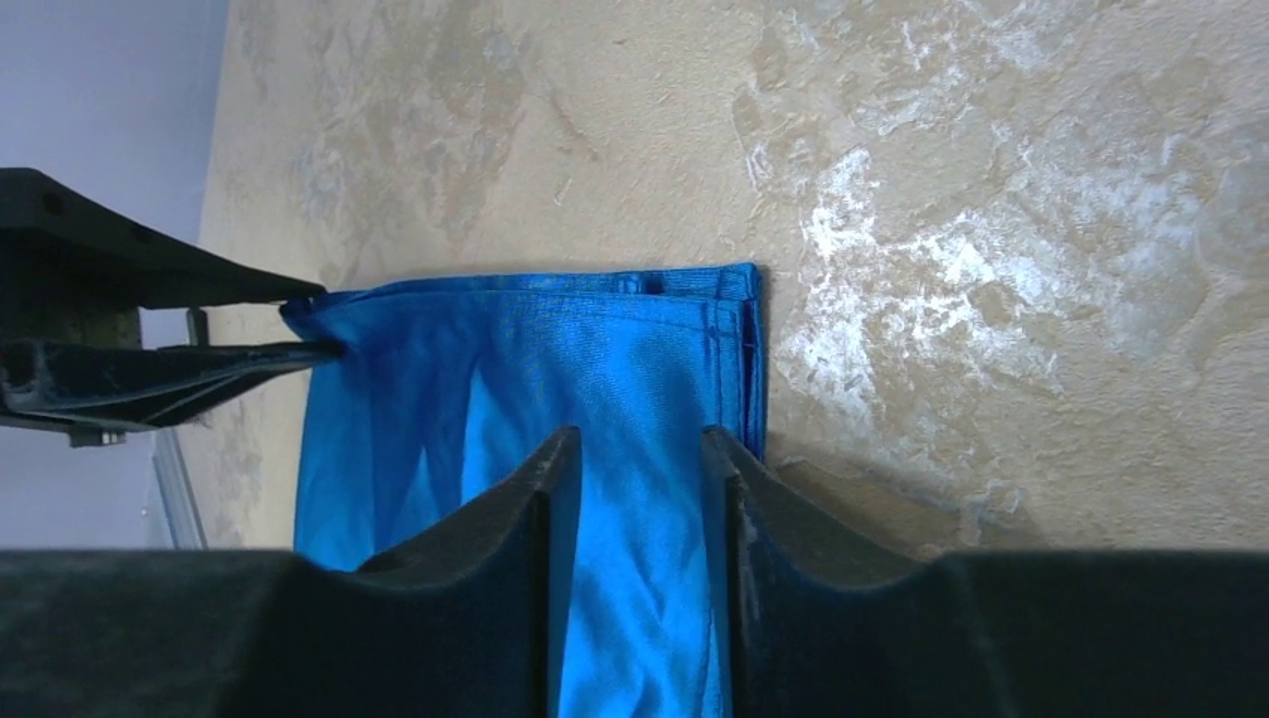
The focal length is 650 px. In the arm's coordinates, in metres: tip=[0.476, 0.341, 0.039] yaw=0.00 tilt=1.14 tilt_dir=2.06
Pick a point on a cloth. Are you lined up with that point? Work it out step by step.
Cloth: pixel (491, 359)
Spot straight below the gripper: (690, 432)
Error right in the picture ≈ -0.087 m
Error up in the picture ≈ 0.020 m
Picture right, in the arm's axes = (cos(yaw), sin(yaw)) = (cos(0.00), sin(0.00)) = (1.000, 0.000)
Picture up, in the arm's axes = (-sin(yaw), cos(yaw)) = (0.000, 1.000)
Move = error right × picture right + error up × picture up = -0.087 × (1.000, 0.000) + 0.020 × (0.000, 1.000) = (-0.087, 0.020) m
Goal = tip + move = (0.476, 0.341) + (-0.087, 0.020) = (0.389, 0.361) m
Length of the move = √((-0.087)² + 0.020²) = 0.089 m
Lined up (within 0.02 m)? 0.089 ≥ 0.02, so no
